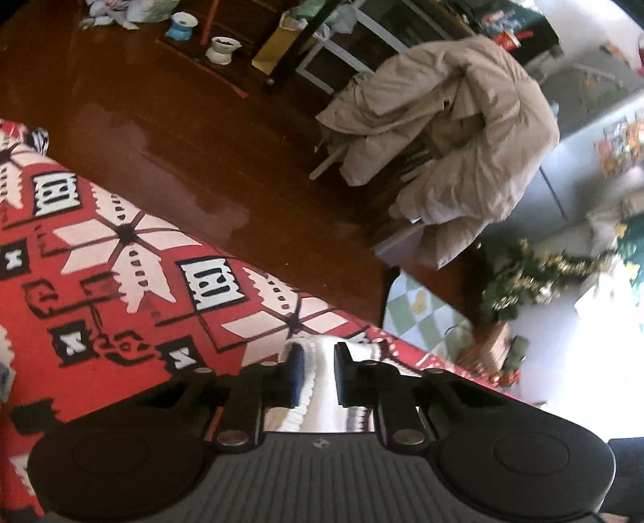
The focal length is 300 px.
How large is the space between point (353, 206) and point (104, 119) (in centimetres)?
94.5

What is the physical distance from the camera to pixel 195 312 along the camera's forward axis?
0.172 metres

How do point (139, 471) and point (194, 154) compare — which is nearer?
point (139, 471)

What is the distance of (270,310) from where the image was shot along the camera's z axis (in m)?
0.204

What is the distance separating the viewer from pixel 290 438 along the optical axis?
62 mm

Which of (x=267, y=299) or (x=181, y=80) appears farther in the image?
(x=181, y=80)

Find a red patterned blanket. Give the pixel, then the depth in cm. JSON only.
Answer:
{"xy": [121, 290], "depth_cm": 14.7}

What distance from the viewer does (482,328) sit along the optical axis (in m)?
1.289

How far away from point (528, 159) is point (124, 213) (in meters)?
0.750

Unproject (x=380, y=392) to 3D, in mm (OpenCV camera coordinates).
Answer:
(17, 32, 82)

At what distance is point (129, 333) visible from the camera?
0.472ft

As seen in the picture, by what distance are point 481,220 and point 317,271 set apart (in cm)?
52.9

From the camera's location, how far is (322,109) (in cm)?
122.0

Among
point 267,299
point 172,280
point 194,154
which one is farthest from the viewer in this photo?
point 194,154

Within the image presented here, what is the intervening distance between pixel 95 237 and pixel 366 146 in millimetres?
751

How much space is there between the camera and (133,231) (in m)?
0.159

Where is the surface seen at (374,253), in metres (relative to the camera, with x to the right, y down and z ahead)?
(0.191, -0.100, 1.088)

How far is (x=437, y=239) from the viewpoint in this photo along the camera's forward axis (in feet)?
3.080
